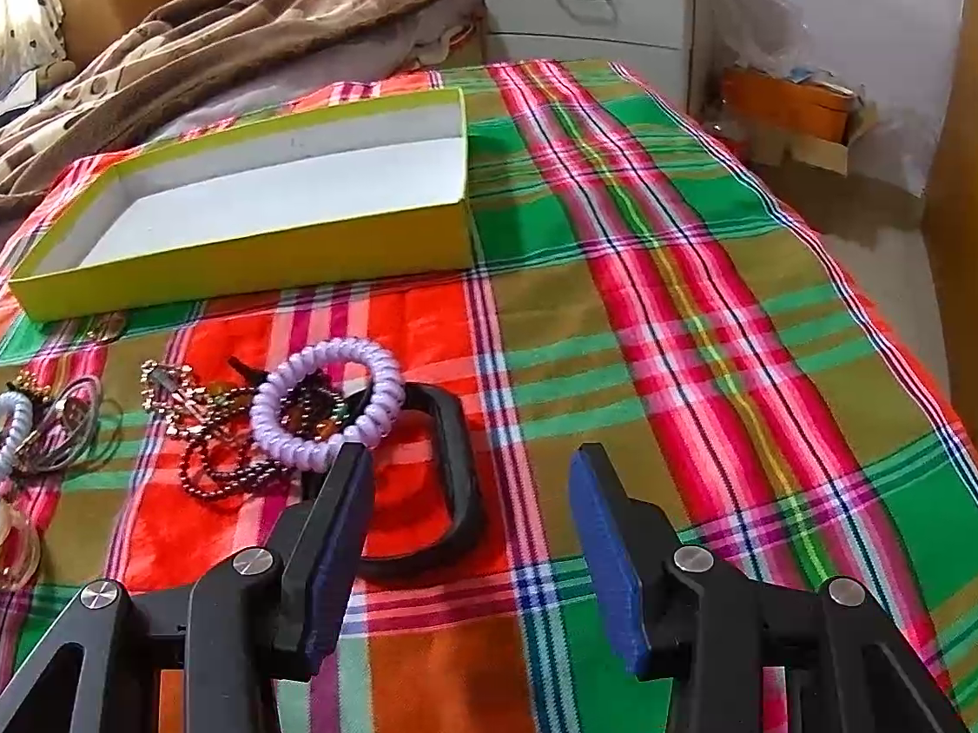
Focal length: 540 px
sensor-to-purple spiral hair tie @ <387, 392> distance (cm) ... 16
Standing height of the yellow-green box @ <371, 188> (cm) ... 3
